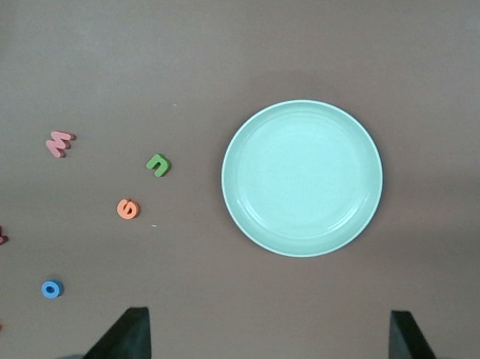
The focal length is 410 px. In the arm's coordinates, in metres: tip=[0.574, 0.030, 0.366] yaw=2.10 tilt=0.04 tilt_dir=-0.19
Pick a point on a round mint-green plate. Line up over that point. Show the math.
Round mint-green plate: pixel (301, 164)
Where the gripper would land: (296, 175)
Error right in the picture ~ 0.005 m
Error up in the picture ~ 0.014 m
Picture right, in the arm's axes = (cos(yaw), sin(yaw)) = (cos(2.10), sin(2.10)) = (-0.505, 0.863)
Picture up, in the arm's axes = (-sin(yaw), cos(yaw)) = (-0.863, -0.505)
Move = error right * picture right + error up * picture up = 0.005 * (-0.505, 0.863) + 0.014 * (-0.863, -0.505) = (-0.015, -0.003) m
Goal = tip + move = (0.574, 0.030) + (-0.015, -0.003) = (0.559, 0.027) m
Length of the move = sqrt((-0.015)**2 + (-0.003)**2) = 0.015 m
Lined up to begin with (within 0.02 m)? 0.015 < 0.02, so yes
